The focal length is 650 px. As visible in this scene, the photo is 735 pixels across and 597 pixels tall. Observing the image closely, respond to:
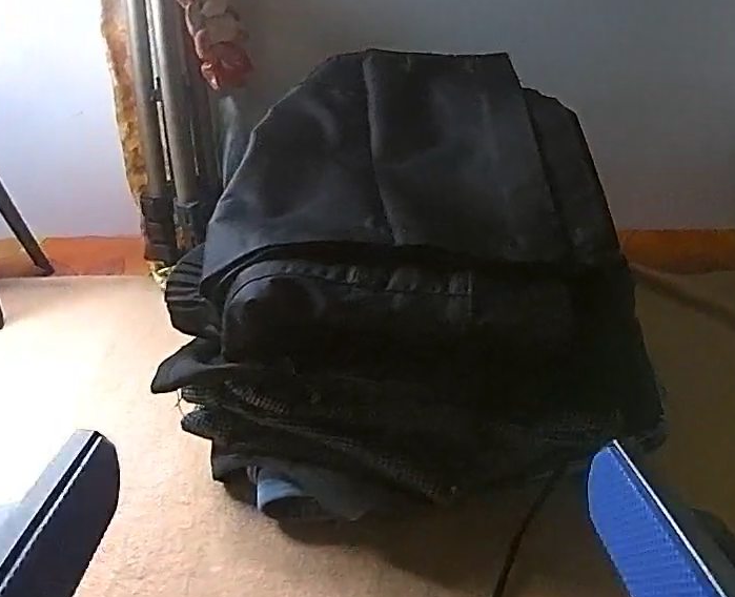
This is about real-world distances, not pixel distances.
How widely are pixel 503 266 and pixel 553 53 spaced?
0.301 meters

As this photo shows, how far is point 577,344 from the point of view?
30.6 centimetres

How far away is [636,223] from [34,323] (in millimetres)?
560

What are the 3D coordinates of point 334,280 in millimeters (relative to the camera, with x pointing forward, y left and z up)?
(286, 14, 8)

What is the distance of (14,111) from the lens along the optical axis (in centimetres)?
52.6

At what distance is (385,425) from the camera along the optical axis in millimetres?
312

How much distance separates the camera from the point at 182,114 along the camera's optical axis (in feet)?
1.518

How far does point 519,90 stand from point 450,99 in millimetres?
43

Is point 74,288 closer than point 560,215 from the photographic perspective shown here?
No

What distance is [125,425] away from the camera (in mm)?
407

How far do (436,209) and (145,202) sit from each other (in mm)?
289

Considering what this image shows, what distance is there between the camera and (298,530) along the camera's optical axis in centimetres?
34.5

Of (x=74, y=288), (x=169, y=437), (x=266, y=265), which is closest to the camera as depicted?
(x=266, y=265)

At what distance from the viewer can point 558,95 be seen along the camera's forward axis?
528 millimetres

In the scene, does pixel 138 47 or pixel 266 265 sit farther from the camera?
pixel 138 47

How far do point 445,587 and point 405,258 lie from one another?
0.559 feet

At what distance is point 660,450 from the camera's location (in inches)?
14.61

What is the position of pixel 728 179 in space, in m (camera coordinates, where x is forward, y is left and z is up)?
(0.568, -0.358, 0.112)

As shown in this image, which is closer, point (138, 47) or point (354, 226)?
point (354, 226)

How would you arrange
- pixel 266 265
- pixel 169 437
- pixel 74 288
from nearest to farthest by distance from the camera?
1. pixel 266 265
2. pixel 169 437
3. pixel 74 288

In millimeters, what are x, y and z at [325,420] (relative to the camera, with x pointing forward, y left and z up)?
(312, 20, -59)

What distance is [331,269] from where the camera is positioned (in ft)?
0.949

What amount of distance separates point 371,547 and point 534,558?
0.286 feet
